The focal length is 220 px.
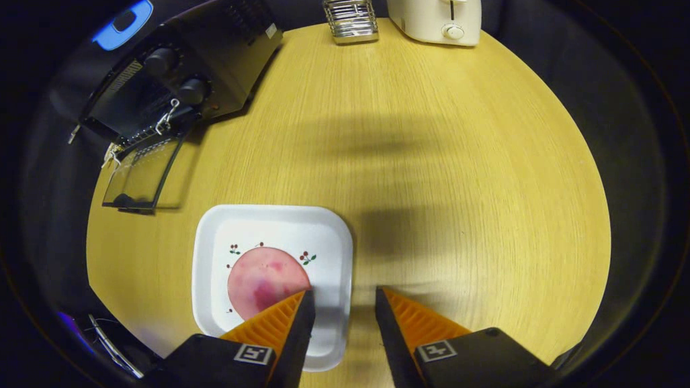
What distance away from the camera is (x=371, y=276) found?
0.472 feet

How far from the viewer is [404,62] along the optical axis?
232 mm

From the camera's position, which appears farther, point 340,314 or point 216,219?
point 216,219

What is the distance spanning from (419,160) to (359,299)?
0.132 m

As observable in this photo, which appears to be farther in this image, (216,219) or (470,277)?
(216,219)

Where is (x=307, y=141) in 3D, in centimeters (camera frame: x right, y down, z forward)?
(-3.6, -5.8, 20.3)

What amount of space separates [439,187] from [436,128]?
68 mm

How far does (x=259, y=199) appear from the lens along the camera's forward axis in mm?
189

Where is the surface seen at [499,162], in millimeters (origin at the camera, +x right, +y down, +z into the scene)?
(134, -33, 156)

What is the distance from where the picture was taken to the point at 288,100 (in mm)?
238

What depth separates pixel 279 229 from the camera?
17.4cm

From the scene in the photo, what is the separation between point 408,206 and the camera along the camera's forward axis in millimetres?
158

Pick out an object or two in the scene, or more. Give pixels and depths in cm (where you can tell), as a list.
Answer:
- food (263, 278): 15.9 cm
- black toaster oven (205, 53)
- cream pop-up toaster (434, 9)
- small wire holder (352, 19)
- round wooden table (447, 174): 16.1 cm
- white square plate (273, 227): 17.6 cm

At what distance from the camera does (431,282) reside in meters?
0.133

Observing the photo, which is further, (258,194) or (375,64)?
(375,64)

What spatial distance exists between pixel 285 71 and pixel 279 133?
153 mm

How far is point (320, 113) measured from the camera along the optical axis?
0.216 m

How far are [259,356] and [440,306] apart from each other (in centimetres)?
12.3
